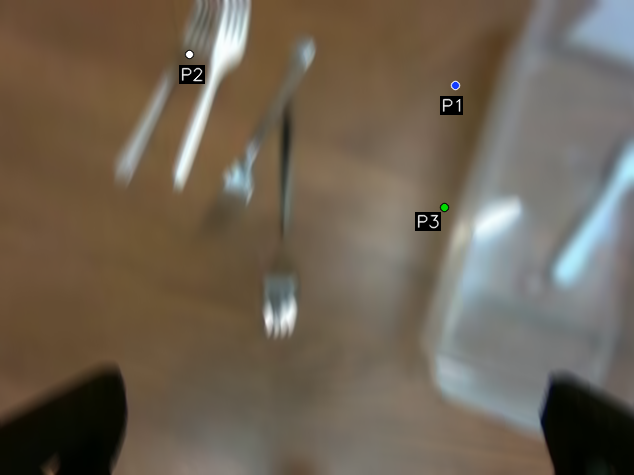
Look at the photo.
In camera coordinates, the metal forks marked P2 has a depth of 38.7 cm.
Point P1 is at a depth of 38.1 cm.
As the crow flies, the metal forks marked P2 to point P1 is 23.9 cm.
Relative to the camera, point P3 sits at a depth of 37.4 cm.
